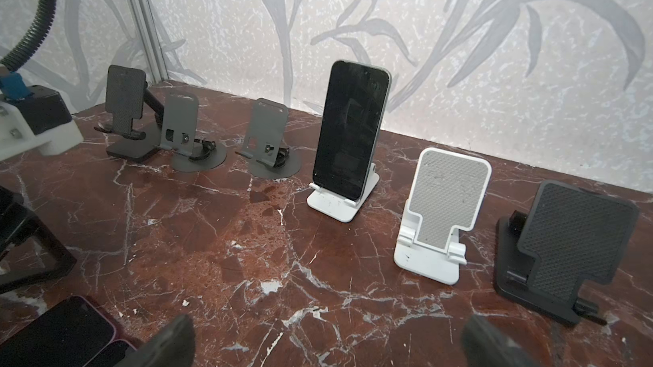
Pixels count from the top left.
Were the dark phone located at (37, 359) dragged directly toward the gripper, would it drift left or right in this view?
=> Right
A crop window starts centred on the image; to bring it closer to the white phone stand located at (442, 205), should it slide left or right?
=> Right
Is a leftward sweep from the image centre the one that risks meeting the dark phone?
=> Yes
